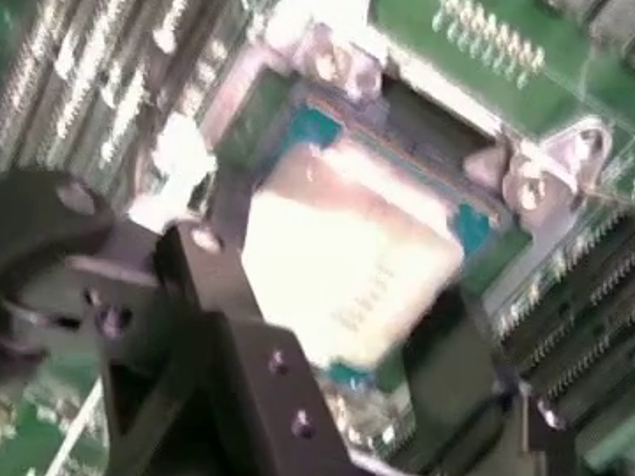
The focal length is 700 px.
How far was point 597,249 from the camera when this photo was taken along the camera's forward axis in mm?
150

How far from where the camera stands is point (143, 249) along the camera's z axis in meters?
0.114

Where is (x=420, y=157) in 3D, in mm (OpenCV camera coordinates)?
(20, -16, 141)

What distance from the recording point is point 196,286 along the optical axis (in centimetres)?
9.8

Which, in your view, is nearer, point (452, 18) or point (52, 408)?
point (452, 18)

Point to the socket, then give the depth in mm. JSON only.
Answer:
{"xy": [433, 111], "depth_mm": 139}

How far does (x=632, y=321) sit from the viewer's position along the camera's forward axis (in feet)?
0.512

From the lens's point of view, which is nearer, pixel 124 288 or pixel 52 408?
pixel 124 288

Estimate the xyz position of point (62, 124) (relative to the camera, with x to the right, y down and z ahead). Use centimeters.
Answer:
(-5.2, -2.3, 14.2)

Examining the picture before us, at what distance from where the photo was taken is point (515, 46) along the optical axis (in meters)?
0.134

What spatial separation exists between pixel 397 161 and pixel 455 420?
0.051m

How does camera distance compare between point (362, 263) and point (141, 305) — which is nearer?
point (141, 305)

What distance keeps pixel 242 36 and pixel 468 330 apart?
72mm

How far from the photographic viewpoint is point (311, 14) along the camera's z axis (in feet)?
0.434

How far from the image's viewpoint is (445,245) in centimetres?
14.5

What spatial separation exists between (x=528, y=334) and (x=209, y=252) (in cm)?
8.4

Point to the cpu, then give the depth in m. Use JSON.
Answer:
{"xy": [346, 265], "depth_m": 0.147}

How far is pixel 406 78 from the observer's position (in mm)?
135

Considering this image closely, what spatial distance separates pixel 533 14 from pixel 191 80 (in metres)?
0.065
